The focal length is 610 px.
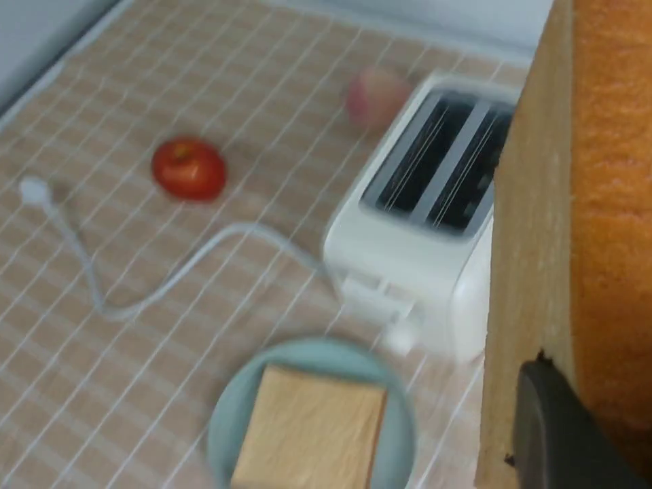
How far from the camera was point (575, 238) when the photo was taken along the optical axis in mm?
92

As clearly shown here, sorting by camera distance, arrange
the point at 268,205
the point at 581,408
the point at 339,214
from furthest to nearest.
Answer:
1. the point at 268,205
2. the point at 339,214
3. the point at 581,408

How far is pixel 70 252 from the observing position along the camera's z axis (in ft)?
2.433

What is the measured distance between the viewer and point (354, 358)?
575 mm

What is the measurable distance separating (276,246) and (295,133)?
16.1 centimetres

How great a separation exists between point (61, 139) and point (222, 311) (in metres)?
0.392

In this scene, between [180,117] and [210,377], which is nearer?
[210,377]

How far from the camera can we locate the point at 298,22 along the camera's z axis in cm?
86.6

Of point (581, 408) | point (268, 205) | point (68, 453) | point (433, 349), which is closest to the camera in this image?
point (581, 408)

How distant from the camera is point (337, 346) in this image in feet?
1.912

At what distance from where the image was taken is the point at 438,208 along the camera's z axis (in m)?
0.447

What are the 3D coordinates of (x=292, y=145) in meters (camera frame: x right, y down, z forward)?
(-0.041, -0.121, 0.749)

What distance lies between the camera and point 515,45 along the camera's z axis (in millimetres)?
744

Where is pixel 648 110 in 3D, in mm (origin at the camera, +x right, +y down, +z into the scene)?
(49, -20, 94)

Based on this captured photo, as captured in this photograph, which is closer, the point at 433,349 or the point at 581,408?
the point at 581,408

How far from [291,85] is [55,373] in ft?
1.454

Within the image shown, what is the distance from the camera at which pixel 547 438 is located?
0.083m

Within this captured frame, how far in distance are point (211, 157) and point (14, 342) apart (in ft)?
0.981

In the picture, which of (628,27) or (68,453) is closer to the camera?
(628,27)

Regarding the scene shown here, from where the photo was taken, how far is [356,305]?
527 millimetres

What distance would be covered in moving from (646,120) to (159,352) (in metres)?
0.603

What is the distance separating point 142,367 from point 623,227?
606mm

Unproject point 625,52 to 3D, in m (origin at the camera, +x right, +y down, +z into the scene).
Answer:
(0.047, -0.030, 0.097)
